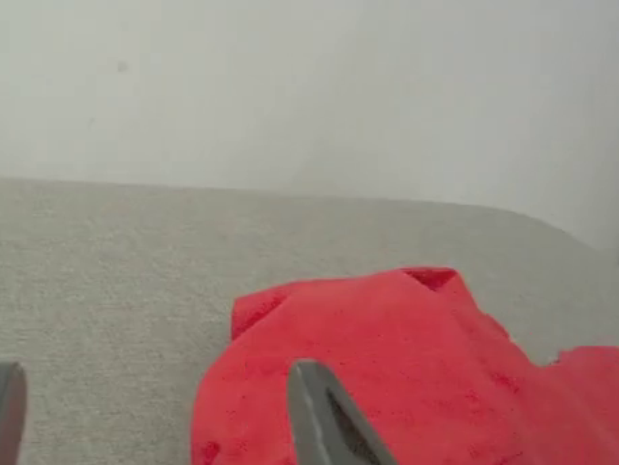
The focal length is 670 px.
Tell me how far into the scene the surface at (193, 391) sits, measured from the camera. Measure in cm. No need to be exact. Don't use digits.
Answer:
Twenty-six centimetres.
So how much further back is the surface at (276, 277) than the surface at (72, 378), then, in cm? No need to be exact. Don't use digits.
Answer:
Thirteen centimetres.
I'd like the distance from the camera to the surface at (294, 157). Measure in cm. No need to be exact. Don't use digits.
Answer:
Seventy-one centimetres.
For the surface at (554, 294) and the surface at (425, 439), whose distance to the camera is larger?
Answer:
The surface at (554, 294).
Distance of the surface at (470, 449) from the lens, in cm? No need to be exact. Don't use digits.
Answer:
Nineteen centimetres.
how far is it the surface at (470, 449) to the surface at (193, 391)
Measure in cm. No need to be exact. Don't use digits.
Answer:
Twelve centimetres.
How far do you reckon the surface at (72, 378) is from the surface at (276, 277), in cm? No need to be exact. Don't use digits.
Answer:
Fifteen centimetres.
